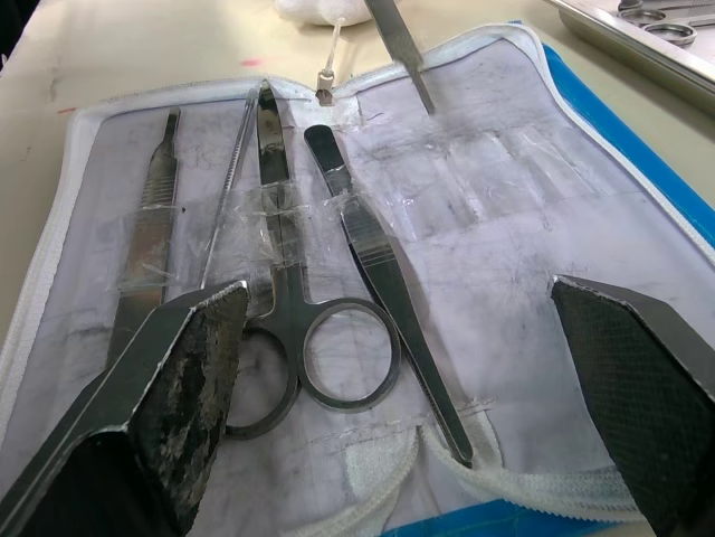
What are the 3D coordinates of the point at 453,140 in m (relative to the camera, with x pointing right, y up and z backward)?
(0.030, 0.039, -0.136)

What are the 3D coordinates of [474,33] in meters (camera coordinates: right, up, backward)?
(0.043, 0.085, -0.160)

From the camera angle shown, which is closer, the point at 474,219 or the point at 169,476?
the point at 169,476

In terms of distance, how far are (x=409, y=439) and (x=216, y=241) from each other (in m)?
0.069

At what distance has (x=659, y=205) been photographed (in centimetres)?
11.0

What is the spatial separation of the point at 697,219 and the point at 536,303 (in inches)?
2.06

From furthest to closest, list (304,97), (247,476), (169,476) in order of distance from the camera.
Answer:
1. (304,97)
2. (247,476)
3. (169,476)

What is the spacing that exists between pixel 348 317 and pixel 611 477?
0.060 m

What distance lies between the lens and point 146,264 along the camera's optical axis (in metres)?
0.113

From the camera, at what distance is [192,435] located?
69 millimetres

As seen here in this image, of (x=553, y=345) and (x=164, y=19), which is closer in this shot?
(x=553, y=345)

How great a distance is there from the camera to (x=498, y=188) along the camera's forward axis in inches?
4.75

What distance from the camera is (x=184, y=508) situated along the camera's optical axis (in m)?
0.064

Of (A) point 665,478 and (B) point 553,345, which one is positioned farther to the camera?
(B) point 553,345

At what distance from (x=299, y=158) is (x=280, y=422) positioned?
0.080 metres

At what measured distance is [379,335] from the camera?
100 millimetres

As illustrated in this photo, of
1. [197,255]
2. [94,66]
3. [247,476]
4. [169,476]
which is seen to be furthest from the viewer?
[94,66]

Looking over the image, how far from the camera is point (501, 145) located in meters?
0.132

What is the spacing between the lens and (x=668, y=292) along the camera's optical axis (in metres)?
0.097

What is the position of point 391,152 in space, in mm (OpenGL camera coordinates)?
(11, 35, -137)

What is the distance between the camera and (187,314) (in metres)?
0.073

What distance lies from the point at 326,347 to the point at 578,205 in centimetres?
7.6
